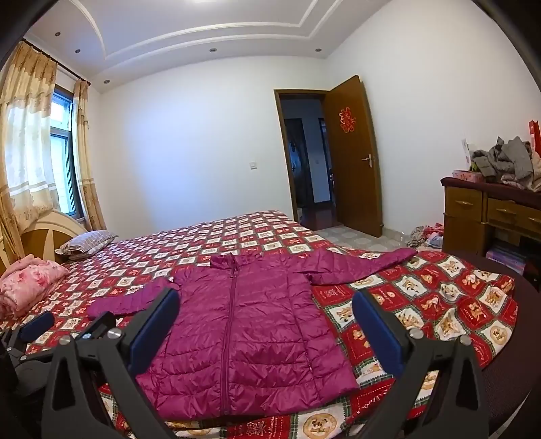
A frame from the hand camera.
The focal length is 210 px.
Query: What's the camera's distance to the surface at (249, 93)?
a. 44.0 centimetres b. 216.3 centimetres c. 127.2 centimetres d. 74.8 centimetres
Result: b.
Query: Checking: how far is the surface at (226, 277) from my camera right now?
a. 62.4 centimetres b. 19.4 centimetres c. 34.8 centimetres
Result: a.
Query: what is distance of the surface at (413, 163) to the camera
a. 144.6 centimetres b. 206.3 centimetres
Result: a.
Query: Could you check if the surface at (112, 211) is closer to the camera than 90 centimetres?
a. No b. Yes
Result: a.
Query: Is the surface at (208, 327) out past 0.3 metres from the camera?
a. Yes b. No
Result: a.
